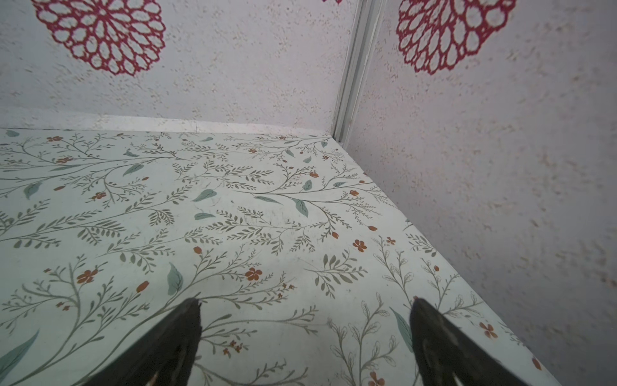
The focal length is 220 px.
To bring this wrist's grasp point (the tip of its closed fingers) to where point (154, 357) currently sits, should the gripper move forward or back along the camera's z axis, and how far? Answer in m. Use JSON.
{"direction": "back", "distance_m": 0.028}

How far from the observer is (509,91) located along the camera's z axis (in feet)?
0.795

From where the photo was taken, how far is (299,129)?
1.806ft

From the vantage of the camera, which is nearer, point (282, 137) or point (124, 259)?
point (124, 259)

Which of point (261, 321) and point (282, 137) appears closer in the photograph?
point (261, 321)

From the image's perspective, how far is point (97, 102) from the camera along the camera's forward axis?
40.4 centimetres

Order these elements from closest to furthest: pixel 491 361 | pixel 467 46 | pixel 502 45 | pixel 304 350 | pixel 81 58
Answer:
pixel 491 361 < pixel 304 350 < pixel 502 45 < pixel 467 46 < pixel 81 58

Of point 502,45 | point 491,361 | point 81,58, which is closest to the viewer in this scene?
point 491,361

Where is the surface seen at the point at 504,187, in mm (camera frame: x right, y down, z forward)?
(232, -1, 252)

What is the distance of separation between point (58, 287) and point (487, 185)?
0.444 m

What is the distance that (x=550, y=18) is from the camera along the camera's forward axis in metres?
0.210

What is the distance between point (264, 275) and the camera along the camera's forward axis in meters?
0.212

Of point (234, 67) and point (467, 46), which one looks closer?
point (467, 46)

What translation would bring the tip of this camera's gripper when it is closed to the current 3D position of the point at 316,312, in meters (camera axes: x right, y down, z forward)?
(0.010, 0.053, 0.097)

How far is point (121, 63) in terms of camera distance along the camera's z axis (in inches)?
15.16

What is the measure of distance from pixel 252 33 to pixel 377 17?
0.809 ft

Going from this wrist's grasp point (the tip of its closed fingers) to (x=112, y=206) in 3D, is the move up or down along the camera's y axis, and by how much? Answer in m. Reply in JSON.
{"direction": "up", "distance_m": 0.030}

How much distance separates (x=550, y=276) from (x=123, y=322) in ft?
1.281

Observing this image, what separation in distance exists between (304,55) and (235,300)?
0.458 m

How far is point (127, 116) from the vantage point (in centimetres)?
42.9

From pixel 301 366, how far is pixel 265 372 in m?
0.026

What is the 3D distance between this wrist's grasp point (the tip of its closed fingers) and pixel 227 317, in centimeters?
11.5

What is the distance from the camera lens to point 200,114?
470 mm

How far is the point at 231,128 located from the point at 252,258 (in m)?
0.342

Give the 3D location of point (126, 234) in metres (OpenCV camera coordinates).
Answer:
(-0.186, 0.046, 0.224)

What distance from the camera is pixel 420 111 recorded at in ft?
1.150

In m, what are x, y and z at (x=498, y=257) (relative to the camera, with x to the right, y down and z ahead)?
(0.233, 0.079, 0.260)
